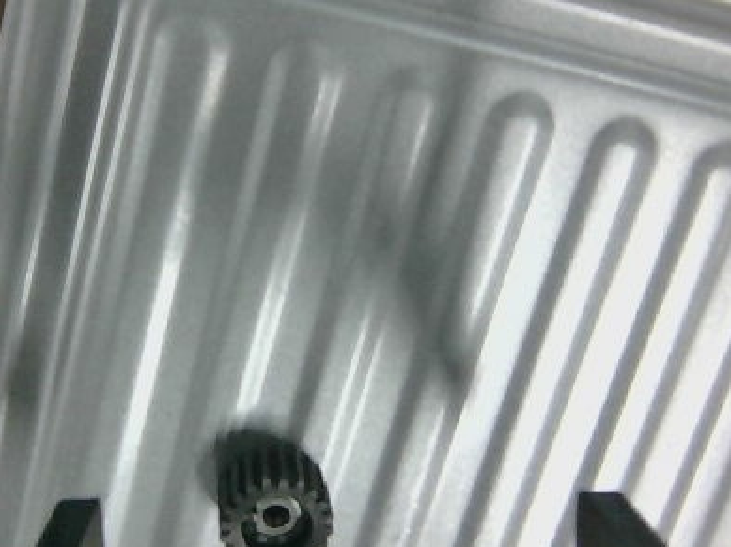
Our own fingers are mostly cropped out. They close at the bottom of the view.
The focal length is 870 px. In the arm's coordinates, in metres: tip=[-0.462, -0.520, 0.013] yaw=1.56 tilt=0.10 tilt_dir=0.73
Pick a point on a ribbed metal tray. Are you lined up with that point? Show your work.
Ribbed metal tray: pixel (457, 198)
Spot straight below the gripper: (333, 515)
Offset right in the picture ~ 0.024 m
Offset up in the picture ~ 0.058 m
Picture right, in the arm's axes = (cos(yaw), sin(yaw)) = (cos(1.56), sin(1.56)) = (0.011, 1.000)
Picture up, in the arm's axes = (-sin(yaw), cos(yaw)) = (-1.000, 0.011)
Move = offset right * picture right + offset up * picture up = 0.024 * (0.011, 1.000) + 0.058 * (-1.000, 0.011) = (-0.058, 0.025) m
Goal = tip + move = (-0.462, -0.520) + (-0.058, 0.025) = (-0.520, -0.495) m
Distance to move = sqrt((-0.058)**2 + 0.025**2) = 0.063 m
Lined up (within 0.02 m)? 0.063 >= 0.02, so no
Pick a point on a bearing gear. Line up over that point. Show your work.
Bearing gear: pixel (273, 499)
Spot straight below the gripper: (333, 515)
Offset right in the picture ~ -0.011 m
Offset up in the picture ~ 0.003 m
Picture right, in the arm's axes = (cos(yaw), sin(yaw)) = (cos(1.56), sin(1.56)) = (0.011, 1.000)
Picture up, in the arm's axes = (-sin(yaw), cos(yaw)) = (-1.000, 0.011)
Move = offset right * picture right + offset up * picture up = -0.011 * (0.011, 1.000) + 0.003 * (-1.000, 0.011) = (-0.003, -0.011) m
Goal = tip + move = (-0.462, -0.520) + (-0.003, -0.011) = (-0.465, -0.531) m
Distance to move = sqrt((-0.003)**2 + (-0.011)**2) = 0.011 m
Lined up before the move (within 0.02 m)? 0.011 < 0.02, so yes
